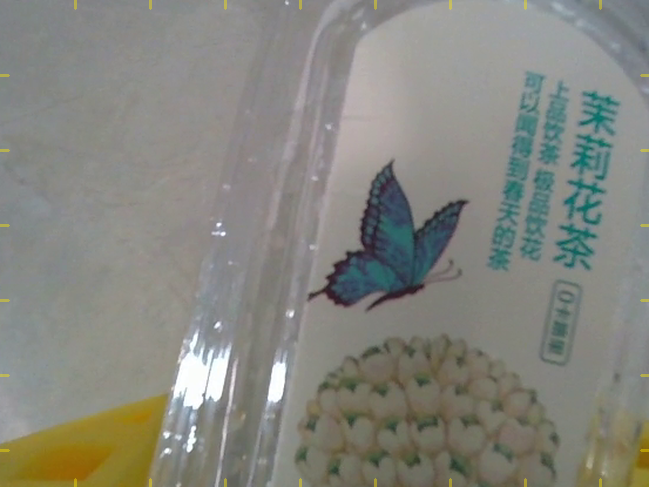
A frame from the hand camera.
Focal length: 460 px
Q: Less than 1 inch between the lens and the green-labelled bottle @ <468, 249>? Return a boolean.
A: false
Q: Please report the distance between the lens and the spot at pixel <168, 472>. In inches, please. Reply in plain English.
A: The spot at pixel <168, 472> sits about 3.1 inches away.
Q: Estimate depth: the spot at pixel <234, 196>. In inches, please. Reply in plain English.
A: 4.7 inches or so.
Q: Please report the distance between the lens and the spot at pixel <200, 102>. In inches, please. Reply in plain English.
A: About 4.8 inches.
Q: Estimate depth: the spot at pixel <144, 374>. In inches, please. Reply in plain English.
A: 4.6 inches or so.
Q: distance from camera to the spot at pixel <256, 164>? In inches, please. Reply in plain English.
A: Depth: 4.7 inches.
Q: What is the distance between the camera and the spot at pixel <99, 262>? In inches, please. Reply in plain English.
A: 4.6 inches or so.
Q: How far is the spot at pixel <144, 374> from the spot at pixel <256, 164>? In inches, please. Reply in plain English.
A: roughly 2.4 inches
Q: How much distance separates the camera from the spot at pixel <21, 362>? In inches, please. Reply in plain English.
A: The camera is 4.6 inches from the spot at pixel <21, 362>.
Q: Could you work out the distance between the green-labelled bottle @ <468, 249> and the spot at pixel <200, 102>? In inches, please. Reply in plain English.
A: Somewhere around 3.6 inches.
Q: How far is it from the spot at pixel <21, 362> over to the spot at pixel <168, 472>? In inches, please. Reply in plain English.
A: approx 2.4 inches
